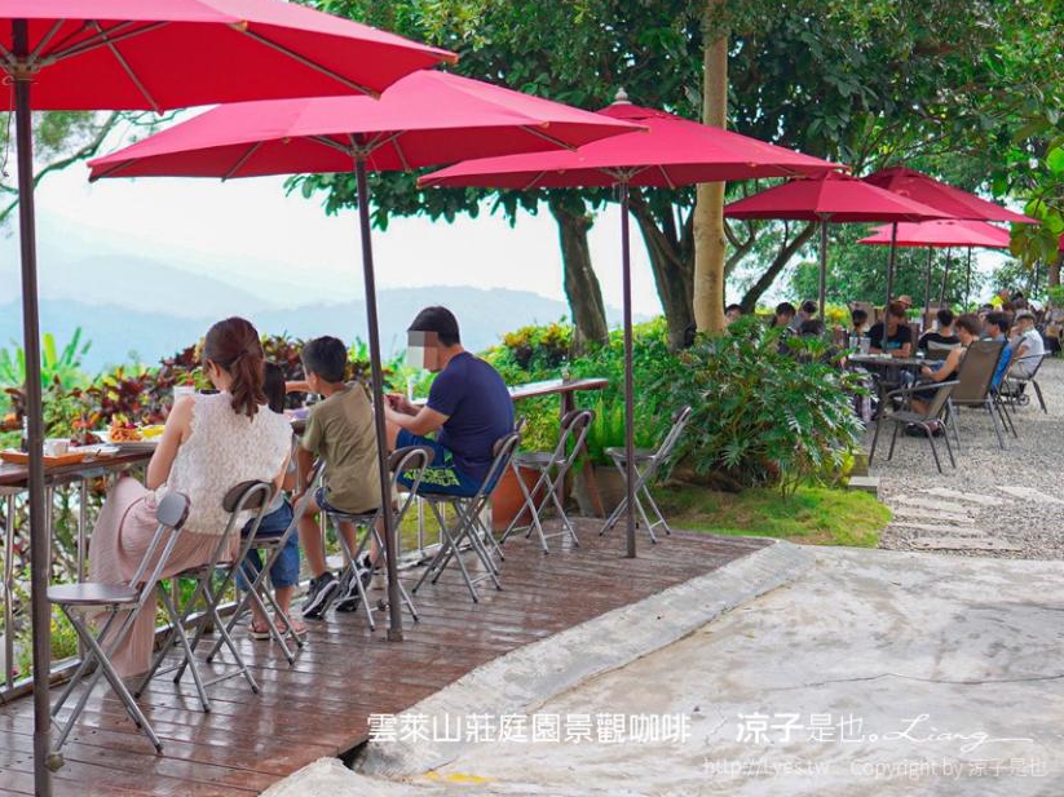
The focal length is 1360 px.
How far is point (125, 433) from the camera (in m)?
5.35
